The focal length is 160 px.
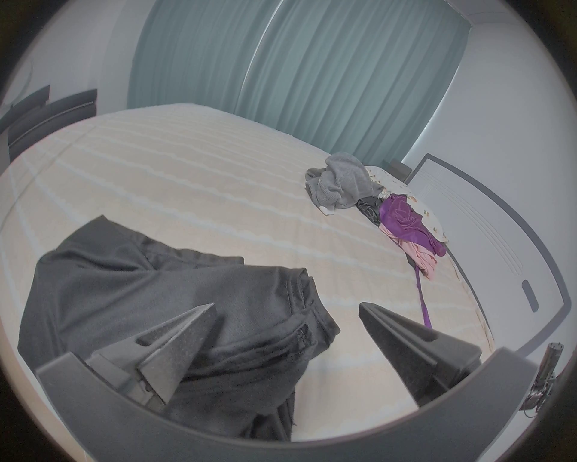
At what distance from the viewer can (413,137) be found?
3.781ft

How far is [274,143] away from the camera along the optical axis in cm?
65.8

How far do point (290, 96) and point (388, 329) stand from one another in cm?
160.2

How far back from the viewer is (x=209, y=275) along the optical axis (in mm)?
141

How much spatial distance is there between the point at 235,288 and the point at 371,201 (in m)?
0.483

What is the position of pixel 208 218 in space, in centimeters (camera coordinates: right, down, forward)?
(-11.4, -1.8, 20.8)

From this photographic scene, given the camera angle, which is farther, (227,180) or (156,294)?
(227,180)

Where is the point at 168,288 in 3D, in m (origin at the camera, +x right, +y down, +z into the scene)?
(-0.109, 0.052, 0.116)

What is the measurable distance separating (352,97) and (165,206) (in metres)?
1.590

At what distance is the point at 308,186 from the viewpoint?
0.393 meters

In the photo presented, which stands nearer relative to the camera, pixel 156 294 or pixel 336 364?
pixel 156 294

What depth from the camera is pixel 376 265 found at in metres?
0.288

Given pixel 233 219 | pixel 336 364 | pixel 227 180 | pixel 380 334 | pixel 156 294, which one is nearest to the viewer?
pixel 380 334

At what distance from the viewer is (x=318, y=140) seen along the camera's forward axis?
1.329 m

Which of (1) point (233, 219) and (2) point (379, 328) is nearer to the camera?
(2) point (379, 328)

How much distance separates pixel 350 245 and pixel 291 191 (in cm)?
18.2

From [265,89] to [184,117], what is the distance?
0.932m

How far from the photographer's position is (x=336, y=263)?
247 millimetres

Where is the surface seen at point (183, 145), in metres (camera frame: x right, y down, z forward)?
(-0.278, -0.228, 0.335)

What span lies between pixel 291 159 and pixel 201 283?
53.3 centimetres

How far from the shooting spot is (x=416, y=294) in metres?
0.276

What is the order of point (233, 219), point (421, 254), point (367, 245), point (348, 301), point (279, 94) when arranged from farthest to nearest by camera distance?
1. point (279, 94)
2. point (421, 254)
3. point (367, 245)
4. point (233, 219)
5. point (348, 301)

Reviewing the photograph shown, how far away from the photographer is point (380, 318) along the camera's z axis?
0.066m
